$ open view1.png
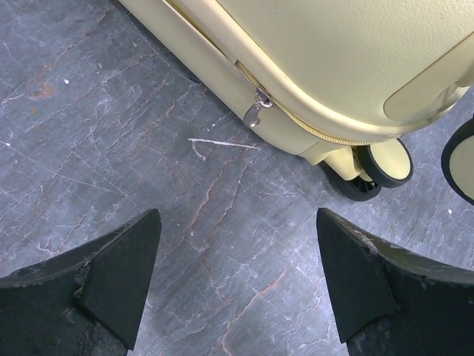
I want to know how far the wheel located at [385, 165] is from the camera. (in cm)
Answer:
24.0
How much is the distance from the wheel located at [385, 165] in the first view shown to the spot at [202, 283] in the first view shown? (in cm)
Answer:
18.3
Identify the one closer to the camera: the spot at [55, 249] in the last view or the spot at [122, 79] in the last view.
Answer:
spot at [55, 249] in the last view
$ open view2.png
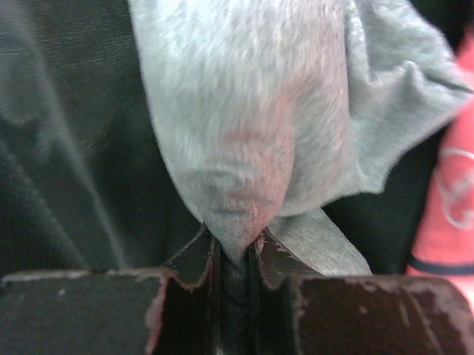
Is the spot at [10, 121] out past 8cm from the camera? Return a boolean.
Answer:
True
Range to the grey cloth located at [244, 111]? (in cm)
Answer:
8.3
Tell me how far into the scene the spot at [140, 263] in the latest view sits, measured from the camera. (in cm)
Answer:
16.1
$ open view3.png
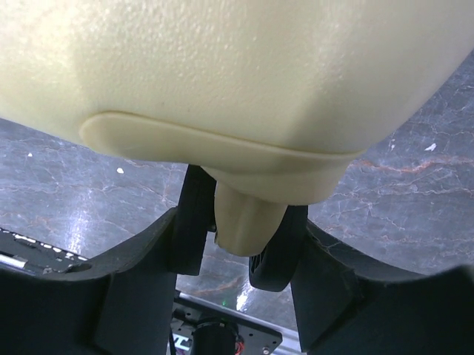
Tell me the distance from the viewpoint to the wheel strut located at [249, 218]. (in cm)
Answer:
9.9
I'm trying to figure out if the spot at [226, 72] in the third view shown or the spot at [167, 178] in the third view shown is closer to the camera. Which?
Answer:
spot at [226, 72] in the third view shown
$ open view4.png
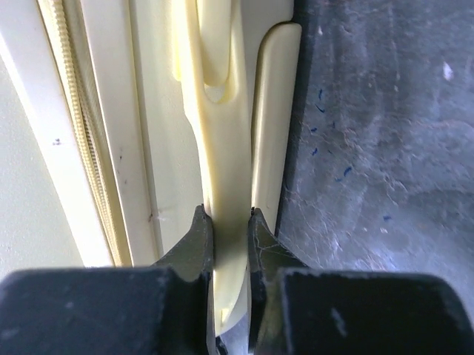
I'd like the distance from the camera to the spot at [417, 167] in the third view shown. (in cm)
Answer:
30.1
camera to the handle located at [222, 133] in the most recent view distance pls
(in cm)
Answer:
11.7
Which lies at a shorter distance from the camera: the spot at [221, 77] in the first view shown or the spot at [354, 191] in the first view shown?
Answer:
spot at [221, 77] in the first view shown
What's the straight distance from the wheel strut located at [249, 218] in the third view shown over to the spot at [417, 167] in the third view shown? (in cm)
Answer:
27.5
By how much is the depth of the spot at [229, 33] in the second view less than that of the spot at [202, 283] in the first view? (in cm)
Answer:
16.8
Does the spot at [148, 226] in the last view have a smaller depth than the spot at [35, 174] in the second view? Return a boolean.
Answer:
False
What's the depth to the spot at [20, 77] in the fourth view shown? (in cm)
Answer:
10.4
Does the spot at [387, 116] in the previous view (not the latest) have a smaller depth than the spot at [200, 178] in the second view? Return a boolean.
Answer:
True
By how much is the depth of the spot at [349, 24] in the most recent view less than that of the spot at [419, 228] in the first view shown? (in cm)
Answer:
16.0
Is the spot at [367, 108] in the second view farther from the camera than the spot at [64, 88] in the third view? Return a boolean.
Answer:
True
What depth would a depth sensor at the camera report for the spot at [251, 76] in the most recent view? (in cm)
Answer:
14.6
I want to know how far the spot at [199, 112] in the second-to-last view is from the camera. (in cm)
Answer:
6.5
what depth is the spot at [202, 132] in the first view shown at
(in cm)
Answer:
27.5
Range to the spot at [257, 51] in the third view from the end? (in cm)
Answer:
7.8
